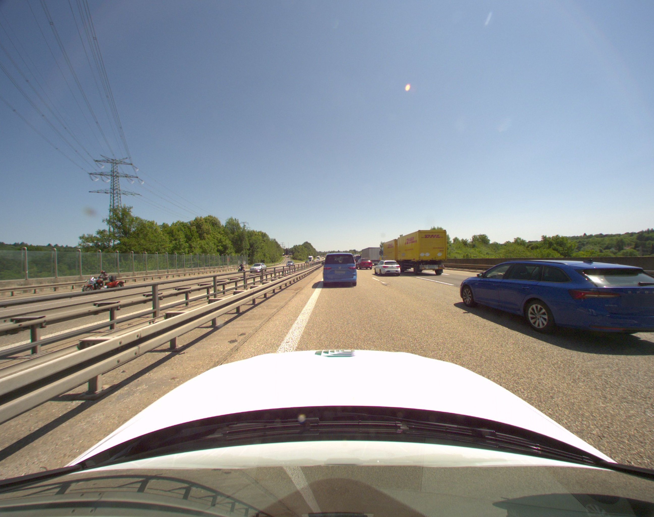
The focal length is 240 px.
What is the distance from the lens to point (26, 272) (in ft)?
63.0

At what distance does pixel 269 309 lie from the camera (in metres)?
7.05

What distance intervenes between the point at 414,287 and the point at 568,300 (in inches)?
324

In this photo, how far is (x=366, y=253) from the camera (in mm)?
57130

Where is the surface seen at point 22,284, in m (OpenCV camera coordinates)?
(-23.76, 2.09, 18.82)

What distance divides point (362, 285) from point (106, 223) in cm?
6817

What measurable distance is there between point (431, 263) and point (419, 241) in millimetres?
3222

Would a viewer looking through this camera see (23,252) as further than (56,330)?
Yes

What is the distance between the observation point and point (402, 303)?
818 centimetres

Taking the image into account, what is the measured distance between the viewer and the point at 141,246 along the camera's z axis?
5369 cm

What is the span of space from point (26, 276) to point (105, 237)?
41.5 meters

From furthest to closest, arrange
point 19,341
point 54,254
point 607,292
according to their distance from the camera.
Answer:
point 54,254
point 19,341
point 607,292

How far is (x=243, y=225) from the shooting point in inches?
2736

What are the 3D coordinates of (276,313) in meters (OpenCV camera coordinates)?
(-1.54, 1.57, 6.88)

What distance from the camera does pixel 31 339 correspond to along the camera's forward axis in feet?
17.9

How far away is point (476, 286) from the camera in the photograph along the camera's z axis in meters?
7.13

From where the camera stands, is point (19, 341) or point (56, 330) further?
point (56, 330)

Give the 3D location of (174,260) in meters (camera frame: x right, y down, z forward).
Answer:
(-23.83, 0.58, 37.21)

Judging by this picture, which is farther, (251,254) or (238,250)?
(251,254)

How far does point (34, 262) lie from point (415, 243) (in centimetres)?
3190

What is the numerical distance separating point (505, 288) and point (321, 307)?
4.95 metres

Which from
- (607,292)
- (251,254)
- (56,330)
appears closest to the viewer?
(607,292)

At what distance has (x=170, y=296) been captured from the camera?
25.2 ft
